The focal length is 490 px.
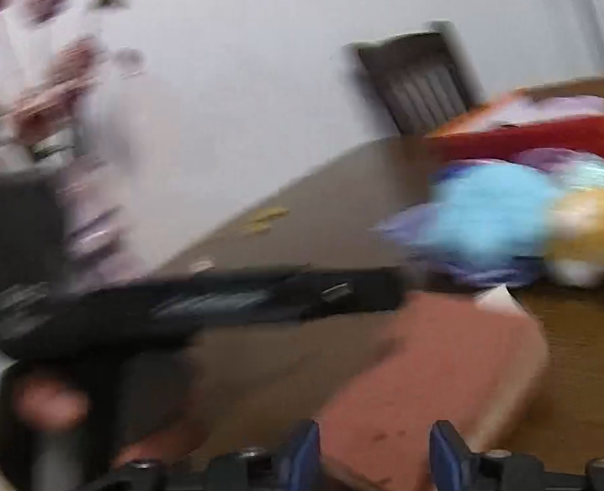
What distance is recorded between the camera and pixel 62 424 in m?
0.161

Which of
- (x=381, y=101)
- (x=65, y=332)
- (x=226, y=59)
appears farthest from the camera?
(x=381, y=101)

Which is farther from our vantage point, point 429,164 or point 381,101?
point 381,101

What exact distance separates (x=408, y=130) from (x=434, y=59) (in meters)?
0.289

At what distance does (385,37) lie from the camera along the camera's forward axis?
1.181 meters

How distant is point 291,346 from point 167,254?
23.45 inches

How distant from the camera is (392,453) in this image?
147 mm

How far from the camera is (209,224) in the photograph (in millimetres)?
939

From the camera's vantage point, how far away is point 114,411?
0.557ft

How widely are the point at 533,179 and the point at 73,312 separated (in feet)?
0.873

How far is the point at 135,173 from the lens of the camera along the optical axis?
85.6 cm

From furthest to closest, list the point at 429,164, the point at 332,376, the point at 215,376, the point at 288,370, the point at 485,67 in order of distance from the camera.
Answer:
the point at 485,67
the point at 429,164
the point at 215,376
the point at 288,370
the point at 332,376

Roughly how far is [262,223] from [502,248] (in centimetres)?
53.9

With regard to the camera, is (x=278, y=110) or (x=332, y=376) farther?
(x=278, y=110)

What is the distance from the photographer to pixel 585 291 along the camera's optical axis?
0.250 m

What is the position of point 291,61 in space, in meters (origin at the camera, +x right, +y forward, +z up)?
(-0.033, 1.030, 0.404)

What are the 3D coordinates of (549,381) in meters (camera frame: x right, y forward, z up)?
(0.113, 0.200, -0.061)

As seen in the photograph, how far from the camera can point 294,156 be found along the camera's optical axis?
3.418ft

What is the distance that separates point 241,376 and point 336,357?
0.257 ft

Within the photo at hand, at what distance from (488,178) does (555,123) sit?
0.402 ft

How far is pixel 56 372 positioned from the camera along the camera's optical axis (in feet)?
0.550

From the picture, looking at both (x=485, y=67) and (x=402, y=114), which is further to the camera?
(x=485, y=67)

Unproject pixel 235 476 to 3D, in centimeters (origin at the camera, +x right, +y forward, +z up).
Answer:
(-1.4, 8.5, -4.3)
